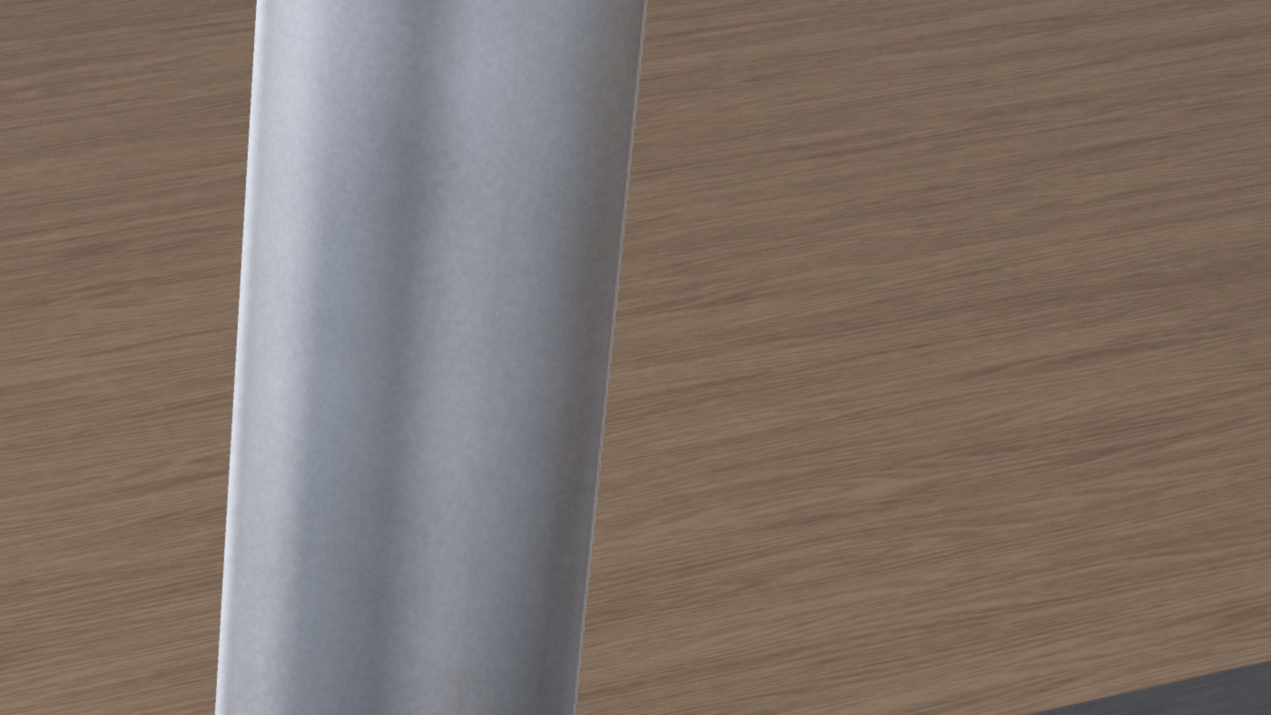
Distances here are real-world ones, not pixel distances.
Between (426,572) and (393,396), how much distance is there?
0.078ft

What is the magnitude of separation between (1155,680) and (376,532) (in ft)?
6.011

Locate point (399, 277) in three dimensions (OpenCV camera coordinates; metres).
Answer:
(-0.029, -0.010, 0.354)

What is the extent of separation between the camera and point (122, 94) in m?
3.212

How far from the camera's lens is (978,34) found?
10.813 feet

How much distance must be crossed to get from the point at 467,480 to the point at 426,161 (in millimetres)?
42

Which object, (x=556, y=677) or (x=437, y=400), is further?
(x=556, y=677)

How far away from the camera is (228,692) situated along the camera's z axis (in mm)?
388

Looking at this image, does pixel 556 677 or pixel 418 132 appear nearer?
pixel 418 132

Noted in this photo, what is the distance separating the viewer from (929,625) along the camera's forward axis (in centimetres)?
221.1

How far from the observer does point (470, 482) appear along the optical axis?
364 mm

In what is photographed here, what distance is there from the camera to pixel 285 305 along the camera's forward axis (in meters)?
0.363

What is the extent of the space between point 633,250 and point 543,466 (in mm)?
2450

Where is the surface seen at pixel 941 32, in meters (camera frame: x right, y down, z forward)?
(0.347, -0.369, 3.307)

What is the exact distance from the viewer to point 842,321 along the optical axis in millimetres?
2668

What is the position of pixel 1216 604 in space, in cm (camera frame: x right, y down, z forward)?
(44.3, 18.9, 222.5)

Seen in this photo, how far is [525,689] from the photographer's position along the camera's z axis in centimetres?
37.9

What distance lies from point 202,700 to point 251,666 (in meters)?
1.802

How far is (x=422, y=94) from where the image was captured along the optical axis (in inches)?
13.65

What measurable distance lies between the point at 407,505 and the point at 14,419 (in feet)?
7.363

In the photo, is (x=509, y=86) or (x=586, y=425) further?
(x=586, y=425)
